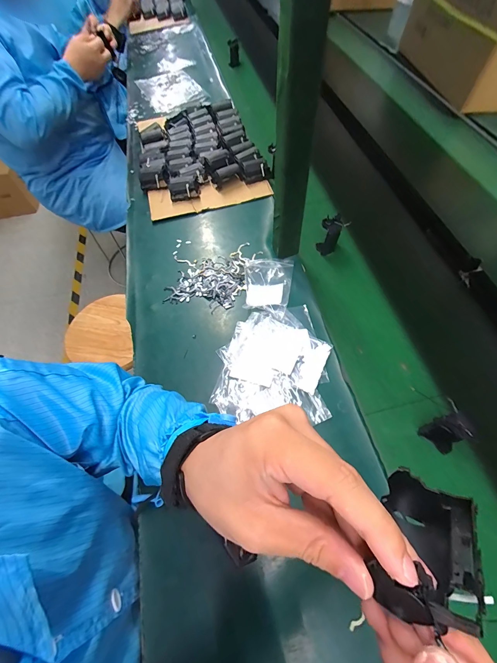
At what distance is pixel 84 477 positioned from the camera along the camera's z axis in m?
0.300

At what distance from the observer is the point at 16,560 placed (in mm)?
191

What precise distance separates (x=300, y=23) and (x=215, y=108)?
2.007 feet

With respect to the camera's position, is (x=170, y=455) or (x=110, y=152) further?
(x=110, y=152)

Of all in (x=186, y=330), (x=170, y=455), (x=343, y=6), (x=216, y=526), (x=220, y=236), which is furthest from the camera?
(x=343, y=6)

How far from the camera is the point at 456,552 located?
0.157m

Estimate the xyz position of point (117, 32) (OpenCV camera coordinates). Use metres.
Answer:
(-0.496, -1.129, 1.111)

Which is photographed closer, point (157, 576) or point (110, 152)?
point (157, 576)

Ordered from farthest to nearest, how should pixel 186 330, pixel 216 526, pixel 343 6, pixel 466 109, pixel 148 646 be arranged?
pixel 343 6, pixel 466 109, pixel 186 330, pixel 148 646, pixel 216 526

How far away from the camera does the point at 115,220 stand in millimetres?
1077

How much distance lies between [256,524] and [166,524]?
307 millimetres

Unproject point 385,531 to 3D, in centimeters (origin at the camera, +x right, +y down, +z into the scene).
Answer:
(6.0, 8.7, 12.8)

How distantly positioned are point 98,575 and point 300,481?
0.924 ft

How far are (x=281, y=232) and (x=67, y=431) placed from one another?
44.3 centimetres

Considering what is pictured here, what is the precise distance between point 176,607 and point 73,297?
1.538 meters

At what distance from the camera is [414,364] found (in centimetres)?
48.8

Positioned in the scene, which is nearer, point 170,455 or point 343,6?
point 170,455

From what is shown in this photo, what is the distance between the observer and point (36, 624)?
7.72 inches

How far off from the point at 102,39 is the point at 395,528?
3.684 ft

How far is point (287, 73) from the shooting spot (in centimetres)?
33.8

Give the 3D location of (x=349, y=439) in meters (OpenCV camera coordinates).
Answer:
(0.147, 0.157, 0.430)

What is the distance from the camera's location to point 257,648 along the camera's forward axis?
0.332 m

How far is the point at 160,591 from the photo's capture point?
0.358 m
